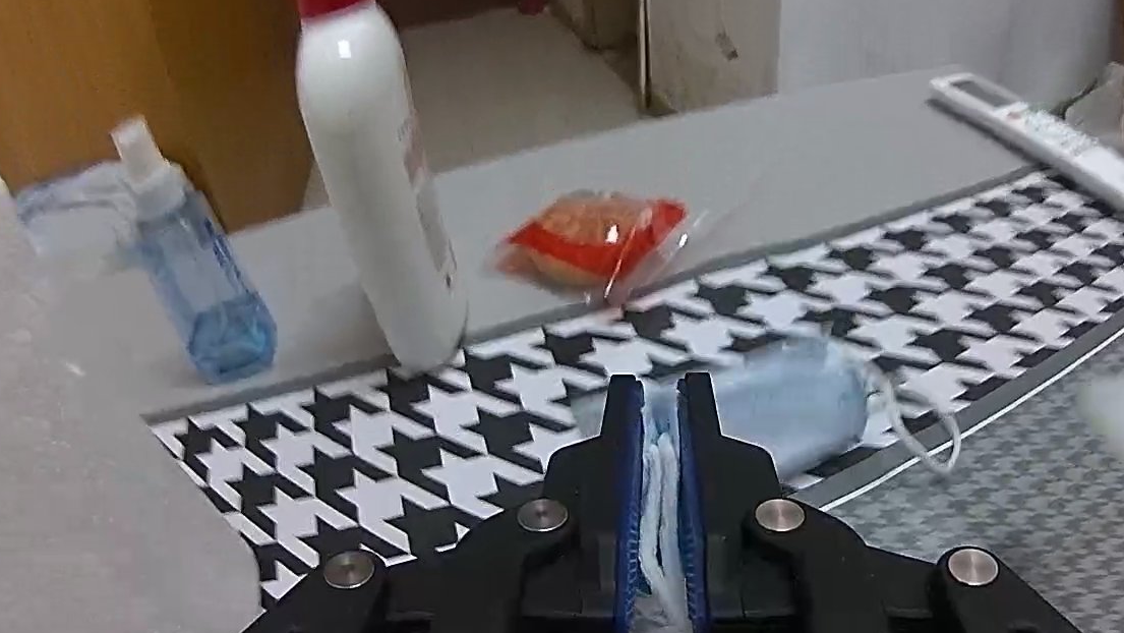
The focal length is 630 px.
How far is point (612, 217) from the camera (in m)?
0.294
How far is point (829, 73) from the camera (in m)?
1.381
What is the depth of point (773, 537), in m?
0.076
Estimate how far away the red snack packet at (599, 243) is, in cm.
31.1
